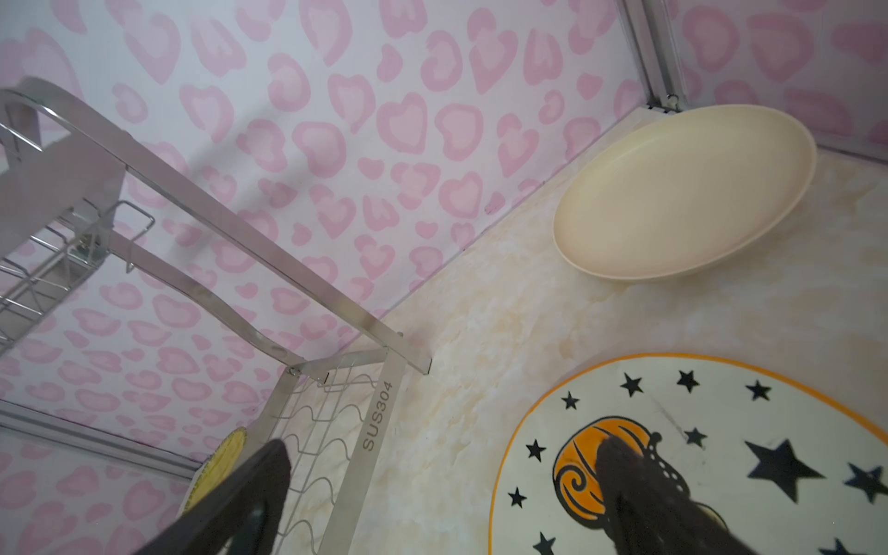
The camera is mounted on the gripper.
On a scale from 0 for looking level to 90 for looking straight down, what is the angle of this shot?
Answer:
31 deg
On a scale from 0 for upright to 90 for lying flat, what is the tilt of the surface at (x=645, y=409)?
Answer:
77 deg
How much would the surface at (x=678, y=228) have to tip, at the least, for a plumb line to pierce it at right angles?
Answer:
1 deg
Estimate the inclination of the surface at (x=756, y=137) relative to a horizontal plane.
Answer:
29 deg
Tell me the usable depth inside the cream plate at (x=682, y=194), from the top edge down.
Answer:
2.6 centimetres
